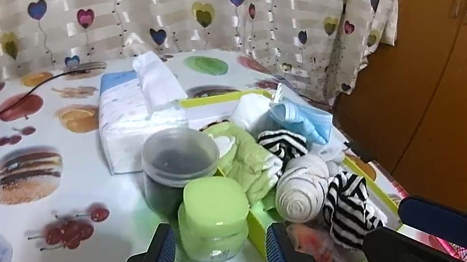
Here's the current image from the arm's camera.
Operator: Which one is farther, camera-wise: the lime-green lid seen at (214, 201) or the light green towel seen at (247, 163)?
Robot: light green towel
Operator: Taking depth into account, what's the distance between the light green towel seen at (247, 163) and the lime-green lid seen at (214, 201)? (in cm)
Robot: 6.8
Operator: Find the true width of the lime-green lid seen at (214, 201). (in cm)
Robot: 4.8
